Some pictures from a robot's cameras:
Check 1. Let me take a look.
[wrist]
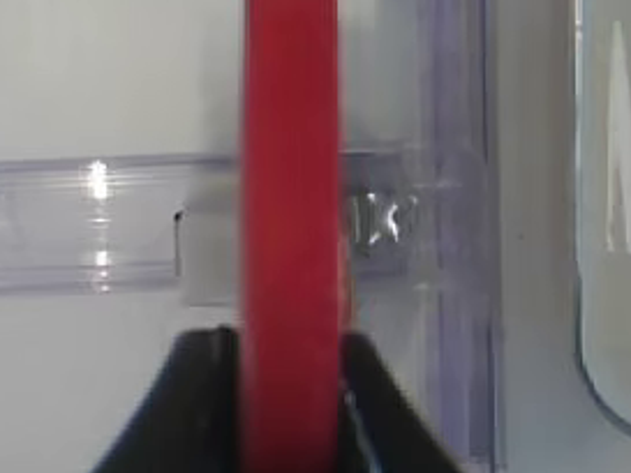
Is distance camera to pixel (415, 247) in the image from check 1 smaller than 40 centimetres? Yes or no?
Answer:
yes
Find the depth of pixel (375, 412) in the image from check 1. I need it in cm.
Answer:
9.9 centimetres or so.
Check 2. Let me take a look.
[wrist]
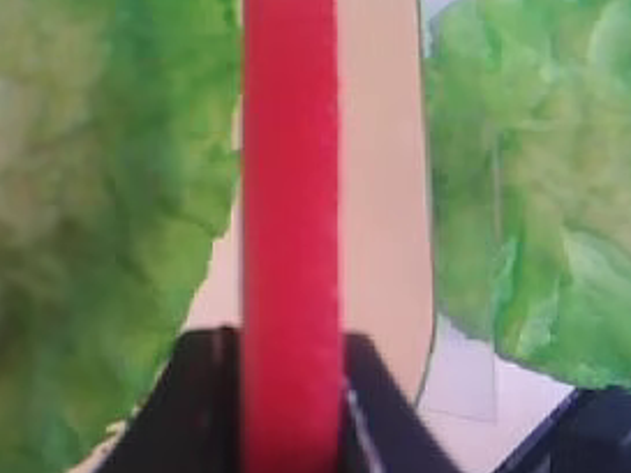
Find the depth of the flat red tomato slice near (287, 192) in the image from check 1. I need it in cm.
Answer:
Roughly 9.4 centimetres from the viewpoint.
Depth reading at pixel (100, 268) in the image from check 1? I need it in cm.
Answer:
The depth is 28.9 centimetres.
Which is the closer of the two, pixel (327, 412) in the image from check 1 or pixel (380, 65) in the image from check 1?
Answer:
I'd say pixel (327, 412) in the image from check 1.
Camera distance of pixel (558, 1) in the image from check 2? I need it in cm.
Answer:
Depth: 28.7 centimetres.
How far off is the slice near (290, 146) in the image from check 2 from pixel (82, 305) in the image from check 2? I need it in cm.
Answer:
9.2 centimetres
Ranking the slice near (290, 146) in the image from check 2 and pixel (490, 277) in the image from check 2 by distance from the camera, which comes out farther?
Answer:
It's pixel (490, 277) in the image from check 2.
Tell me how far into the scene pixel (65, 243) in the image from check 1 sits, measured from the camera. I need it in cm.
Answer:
Estimated at 28.7 centimetres.
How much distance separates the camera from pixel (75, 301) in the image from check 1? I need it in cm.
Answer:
I'd say 29.2 centimetres.
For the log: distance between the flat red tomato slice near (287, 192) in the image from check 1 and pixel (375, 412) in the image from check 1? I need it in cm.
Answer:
~2.1 centimetres
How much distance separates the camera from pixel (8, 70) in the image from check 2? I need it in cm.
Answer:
It's 15.9 centimetres away.
